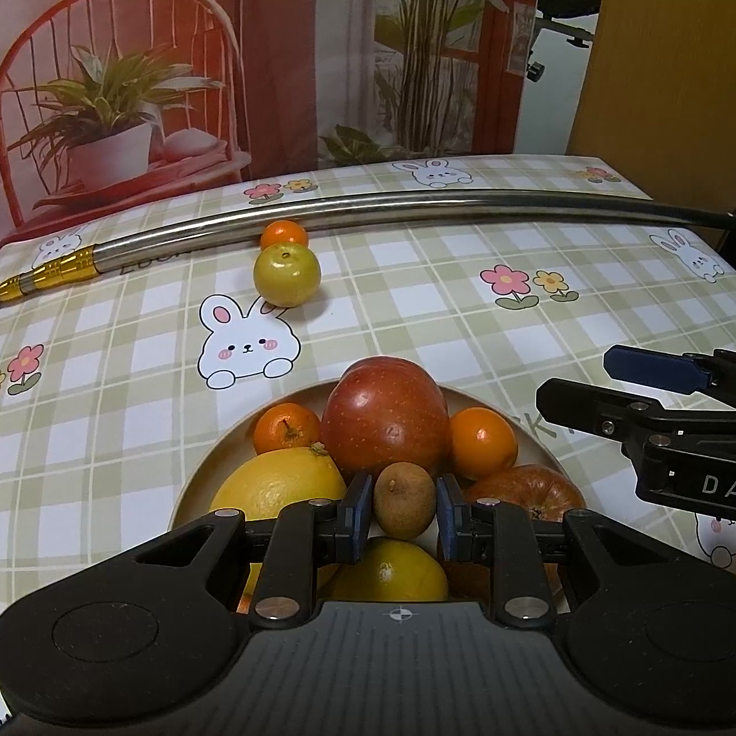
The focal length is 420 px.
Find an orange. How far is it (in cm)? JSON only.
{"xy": [483, 440], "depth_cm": 18.4}
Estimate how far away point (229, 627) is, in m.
0.052
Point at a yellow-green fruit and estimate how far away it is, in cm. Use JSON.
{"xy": [285, 272], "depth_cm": 26.7}
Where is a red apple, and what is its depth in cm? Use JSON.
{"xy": [386, 412], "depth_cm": 16.6}
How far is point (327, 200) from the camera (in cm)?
34.6
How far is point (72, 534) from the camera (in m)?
0.174
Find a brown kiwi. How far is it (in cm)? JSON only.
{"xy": [405, 489], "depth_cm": 13.4}
